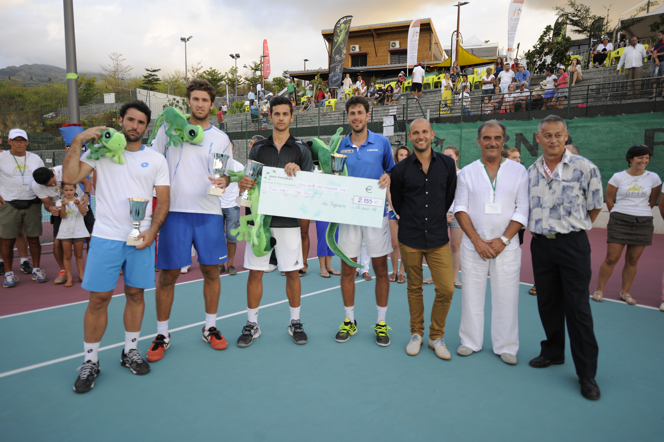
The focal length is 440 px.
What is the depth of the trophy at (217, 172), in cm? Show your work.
Opposite edges: (220, 153), (213, 195)
Physical size ≈ 29.7 cm
Size in pixels = sqrt((220 - 213)^2 + (195 - 153)^2) = 43 px
Distance from the camera = focal length * physical size / size in pixels = 440 * 29.7 / 43 = 303.9 cm
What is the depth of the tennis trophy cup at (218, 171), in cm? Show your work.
Opposite edges: (220, 153), (213, 195)
Physical size ≈ 29.8 cm
Size in pixels = sqrt((220 - 213)^2 + (195 - 153)^2) = 43 px
Distance from the camera = focal length * physical size / size in pixels = 440 * 29.8 / 43 = 304.9 cm
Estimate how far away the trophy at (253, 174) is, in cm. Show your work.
Opposite edges: (256, 161), (242, 206)
Physical size ≈ 35.5 cm
Size in pixels = sqrt((256 - 242)^2 + (206 - 161)^2) = 47 px
Distance from the camera = focal length * physical size / size in pixels = 440 * 35.5 / 47 = 332.3 cm
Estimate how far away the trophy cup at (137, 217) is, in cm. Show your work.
Opposite edges: (138, 198), (136, 246)
Physical size ≈ 29.4 cm
Size in pixels = sqrt((138 - 136)^2 + (246 - 198)^2) = 48 px
Distance from the camera = focal length * physical size / size in pixels = 440 * 29.4 / 48 = 269.5 cm
